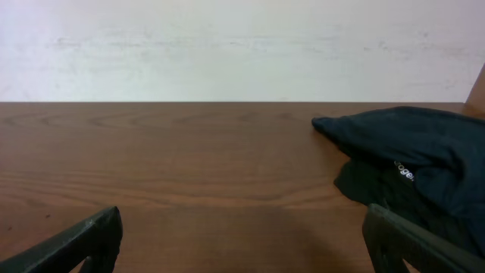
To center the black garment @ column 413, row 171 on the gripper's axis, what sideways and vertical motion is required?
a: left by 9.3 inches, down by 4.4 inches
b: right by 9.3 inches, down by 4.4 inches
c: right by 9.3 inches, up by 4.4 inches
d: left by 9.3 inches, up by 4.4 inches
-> b
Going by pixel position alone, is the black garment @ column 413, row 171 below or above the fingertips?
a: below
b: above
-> b
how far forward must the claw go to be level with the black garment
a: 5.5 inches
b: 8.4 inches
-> b
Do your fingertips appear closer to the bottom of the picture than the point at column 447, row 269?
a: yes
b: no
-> b
